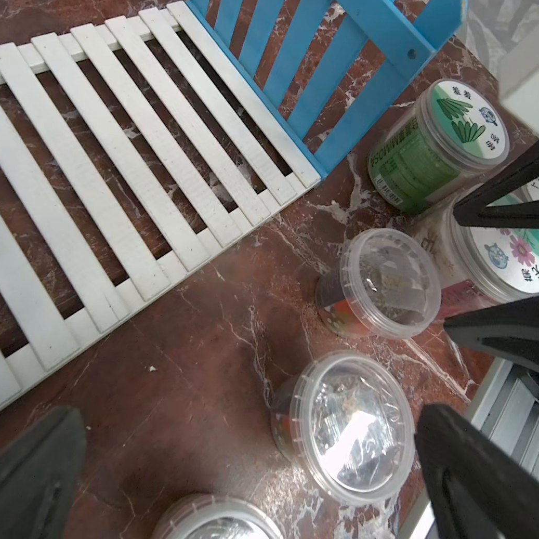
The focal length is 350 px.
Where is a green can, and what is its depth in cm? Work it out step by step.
Location: (446, 141)
Edge pixels: (411, 108), (459, 187)
Apparent size = sqrt((459 - 411)^2 + (187 - 108)^2) = 92 px
True size ≈ 7.5 cm
Depth = focal length * true size / apparent size = 350 * 7.5 / 92 = 28.5 cm
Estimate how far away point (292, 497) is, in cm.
22.0
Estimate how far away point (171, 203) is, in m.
0.251
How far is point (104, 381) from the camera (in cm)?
21.3
